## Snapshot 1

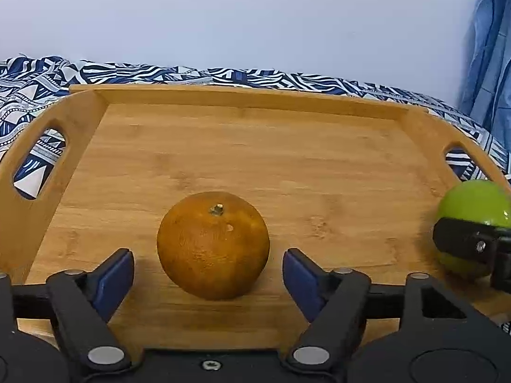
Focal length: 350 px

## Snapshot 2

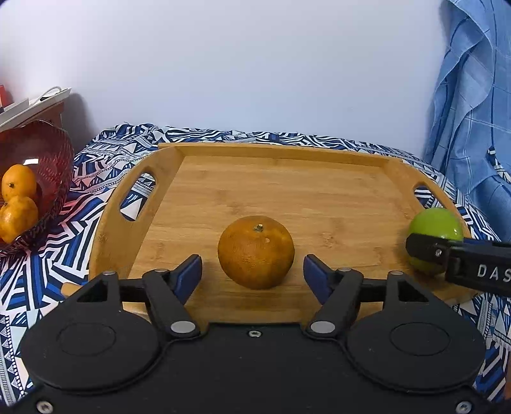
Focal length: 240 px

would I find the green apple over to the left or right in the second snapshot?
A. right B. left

A.

